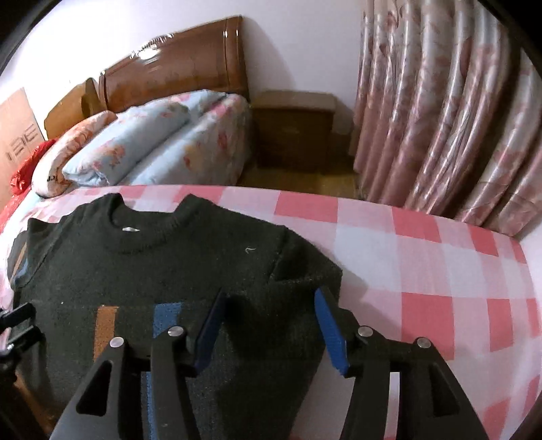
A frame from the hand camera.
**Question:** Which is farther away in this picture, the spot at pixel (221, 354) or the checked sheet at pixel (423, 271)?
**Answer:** checked sheet at pixel (423, 271)

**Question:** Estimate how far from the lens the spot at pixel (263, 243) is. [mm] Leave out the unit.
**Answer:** 143

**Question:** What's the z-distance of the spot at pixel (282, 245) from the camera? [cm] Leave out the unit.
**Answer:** 13.7

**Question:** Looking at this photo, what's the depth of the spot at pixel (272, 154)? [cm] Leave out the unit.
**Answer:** 119.4

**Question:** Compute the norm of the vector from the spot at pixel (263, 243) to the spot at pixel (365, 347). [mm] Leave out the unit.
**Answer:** 95

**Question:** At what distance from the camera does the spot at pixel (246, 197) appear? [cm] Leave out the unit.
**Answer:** 20.1

